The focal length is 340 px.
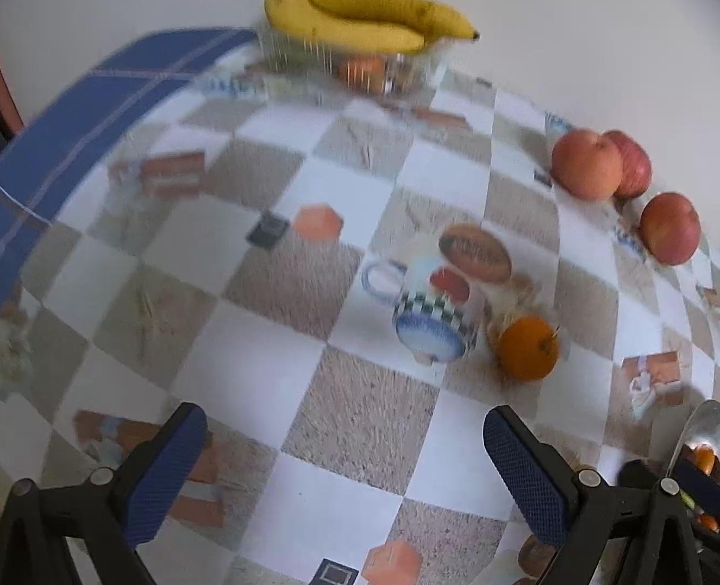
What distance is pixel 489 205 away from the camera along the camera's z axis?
229 millimetres

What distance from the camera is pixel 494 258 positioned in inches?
8.27

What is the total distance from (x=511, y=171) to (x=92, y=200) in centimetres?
34.7

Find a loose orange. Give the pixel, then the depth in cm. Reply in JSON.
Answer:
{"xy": [527, 347], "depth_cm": 16.0}

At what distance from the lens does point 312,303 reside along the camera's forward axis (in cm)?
18.2

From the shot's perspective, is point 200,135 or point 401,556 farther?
point 200,135

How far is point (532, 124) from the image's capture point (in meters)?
0.31

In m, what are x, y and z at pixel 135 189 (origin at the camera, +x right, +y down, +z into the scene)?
(-0.167, -0.080, 0.201)

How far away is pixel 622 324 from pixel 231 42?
0.53 metres

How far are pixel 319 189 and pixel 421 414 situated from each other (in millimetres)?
154

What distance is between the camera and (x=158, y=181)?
0.21 meters

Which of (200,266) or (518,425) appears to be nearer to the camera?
(518,425)

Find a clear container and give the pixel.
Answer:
(391, 70)

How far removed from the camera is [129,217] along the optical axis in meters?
0.19

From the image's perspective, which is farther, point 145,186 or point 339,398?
point 145,186

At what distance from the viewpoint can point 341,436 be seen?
15.3 cm

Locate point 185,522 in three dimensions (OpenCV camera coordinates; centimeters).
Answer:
(-8.6, 11.4, 12.0)

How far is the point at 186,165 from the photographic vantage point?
214 mm

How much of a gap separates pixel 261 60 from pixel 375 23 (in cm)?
14.1
